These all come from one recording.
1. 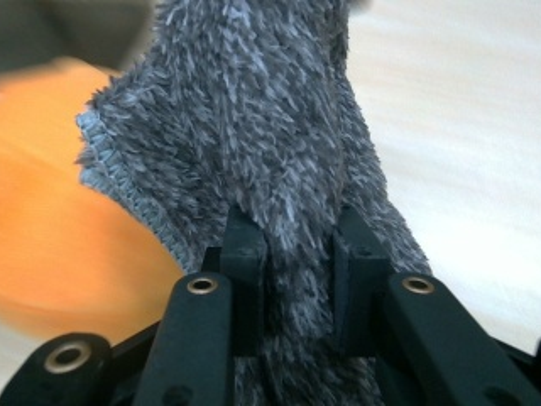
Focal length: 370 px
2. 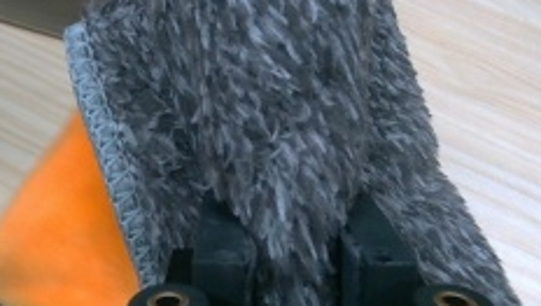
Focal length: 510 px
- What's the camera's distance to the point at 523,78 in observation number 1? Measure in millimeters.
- 267 mm
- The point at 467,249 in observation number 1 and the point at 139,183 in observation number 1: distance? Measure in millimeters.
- 185 mm
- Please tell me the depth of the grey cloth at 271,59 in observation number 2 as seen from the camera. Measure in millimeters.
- 84 mm
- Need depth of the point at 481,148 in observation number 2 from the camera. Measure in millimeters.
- 260 mm
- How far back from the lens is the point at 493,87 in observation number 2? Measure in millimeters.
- 280 mm
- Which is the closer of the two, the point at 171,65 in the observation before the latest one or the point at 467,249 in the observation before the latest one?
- the point at 171,65 in the observation before the latest one
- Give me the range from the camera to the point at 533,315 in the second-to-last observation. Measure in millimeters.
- 187 mm
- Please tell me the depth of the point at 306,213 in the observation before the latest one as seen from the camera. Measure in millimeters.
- 83 mm
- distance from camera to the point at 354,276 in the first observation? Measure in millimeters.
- 75 mm
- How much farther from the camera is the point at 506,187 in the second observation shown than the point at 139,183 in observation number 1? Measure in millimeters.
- 157 mm
